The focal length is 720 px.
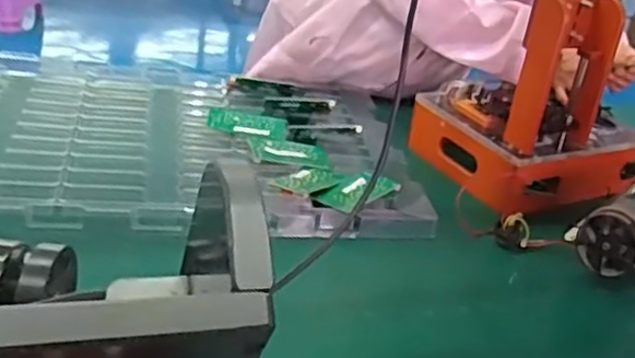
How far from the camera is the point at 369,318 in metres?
0.737

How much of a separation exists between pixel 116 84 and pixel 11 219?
1.313 feet

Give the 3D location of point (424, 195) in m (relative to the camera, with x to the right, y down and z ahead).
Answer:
(0.143, 0.022, 0.947)

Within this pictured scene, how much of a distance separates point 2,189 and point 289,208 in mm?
303

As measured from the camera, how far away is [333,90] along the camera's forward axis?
124.9 cm

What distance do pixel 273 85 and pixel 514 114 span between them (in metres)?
0.417

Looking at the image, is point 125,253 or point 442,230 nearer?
point 125,253

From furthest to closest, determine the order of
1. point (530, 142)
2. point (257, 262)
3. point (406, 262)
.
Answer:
point (530, 142) → point (406, 262) → point (257, 262)

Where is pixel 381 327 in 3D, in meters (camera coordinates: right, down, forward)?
(0.066, 0.150, 0.727)

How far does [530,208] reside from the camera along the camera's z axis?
985 mm

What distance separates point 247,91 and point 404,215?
40.9cm

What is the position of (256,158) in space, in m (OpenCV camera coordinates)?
(-0.075, -0.027, 0.977)

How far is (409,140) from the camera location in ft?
3.627

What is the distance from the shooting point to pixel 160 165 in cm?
96.2

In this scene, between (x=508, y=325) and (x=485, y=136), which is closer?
(x=508, y=325)

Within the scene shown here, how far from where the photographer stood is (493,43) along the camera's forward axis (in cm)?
106.1

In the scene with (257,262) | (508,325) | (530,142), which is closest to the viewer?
(257,262)

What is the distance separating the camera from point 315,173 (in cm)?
94.9

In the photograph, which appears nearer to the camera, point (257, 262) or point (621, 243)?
point (257, 262)

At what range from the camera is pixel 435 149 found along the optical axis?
106.3 centimetres

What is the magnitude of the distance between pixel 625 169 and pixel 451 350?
20.74 inches

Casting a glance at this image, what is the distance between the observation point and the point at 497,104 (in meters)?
1.007

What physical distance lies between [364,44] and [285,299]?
0.595 m
